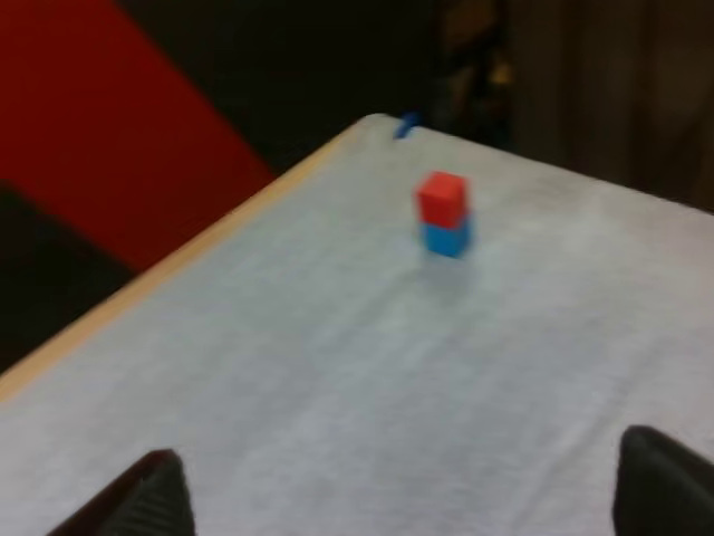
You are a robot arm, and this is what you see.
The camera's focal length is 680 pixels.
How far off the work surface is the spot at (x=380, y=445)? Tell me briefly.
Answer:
It's 0.0 inches up.
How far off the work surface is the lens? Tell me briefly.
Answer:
The camera is at 18.6 inches.
